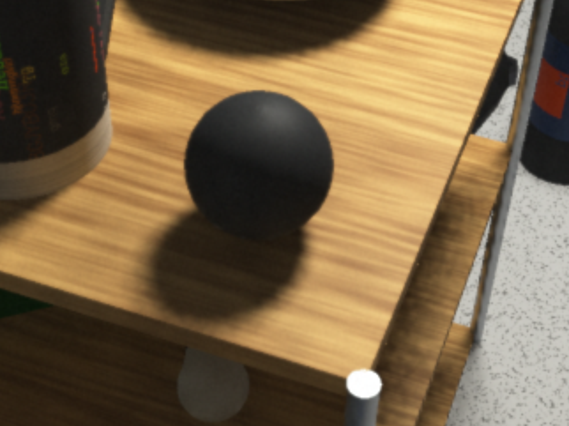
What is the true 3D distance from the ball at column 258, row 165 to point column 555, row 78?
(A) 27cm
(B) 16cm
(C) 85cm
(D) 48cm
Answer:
D
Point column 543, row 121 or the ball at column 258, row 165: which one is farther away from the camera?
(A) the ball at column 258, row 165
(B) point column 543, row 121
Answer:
B
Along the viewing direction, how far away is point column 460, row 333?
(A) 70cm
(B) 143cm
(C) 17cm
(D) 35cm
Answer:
A
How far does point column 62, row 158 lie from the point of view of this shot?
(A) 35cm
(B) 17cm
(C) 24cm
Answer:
A
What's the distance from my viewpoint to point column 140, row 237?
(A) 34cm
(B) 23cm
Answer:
A
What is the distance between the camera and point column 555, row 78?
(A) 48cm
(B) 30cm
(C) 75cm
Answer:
C
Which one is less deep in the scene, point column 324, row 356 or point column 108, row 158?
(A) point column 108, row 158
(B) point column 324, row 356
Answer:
B
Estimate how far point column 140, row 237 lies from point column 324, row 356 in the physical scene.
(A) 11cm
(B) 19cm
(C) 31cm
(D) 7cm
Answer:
D
